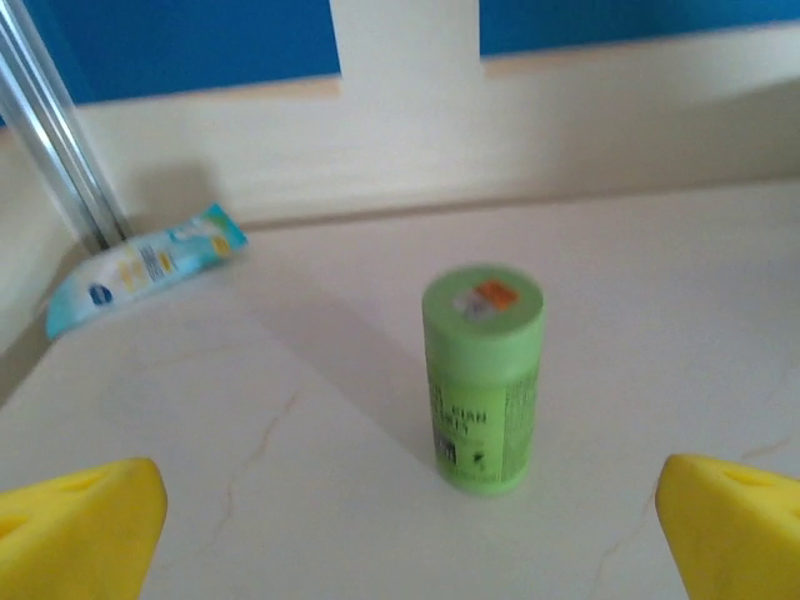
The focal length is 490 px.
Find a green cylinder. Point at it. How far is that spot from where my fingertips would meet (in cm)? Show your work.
Where the fingertips would meet: at (409, 482), depth ≈ 9.4 cm
Green cylinder: at (481, 311), depth ≈ 19.1 cm
Forward = object depth - fingertip depth = 19.1 - 9.4 = 9.7 cm
Right of the fingertips ≈ 3.0 cm
Down from the fingertips ≈ -3.0 cm
Straight-line distance = √(forward² + right² + down²) = √(9.7² + 3.0² + (-3.0)²) = 10.6 cm
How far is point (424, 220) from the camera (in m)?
0.473
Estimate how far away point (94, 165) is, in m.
0.479
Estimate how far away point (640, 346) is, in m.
0.312
